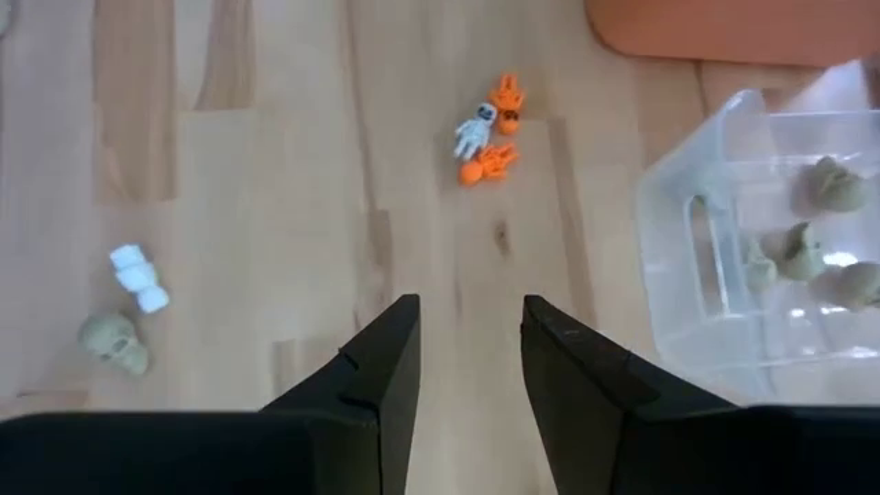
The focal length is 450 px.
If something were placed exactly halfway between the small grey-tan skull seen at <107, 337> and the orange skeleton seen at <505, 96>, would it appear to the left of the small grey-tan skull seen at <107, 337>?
no
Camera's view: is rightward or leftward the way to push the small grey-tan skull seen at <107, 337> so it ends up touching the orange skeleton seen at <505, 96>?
rightward
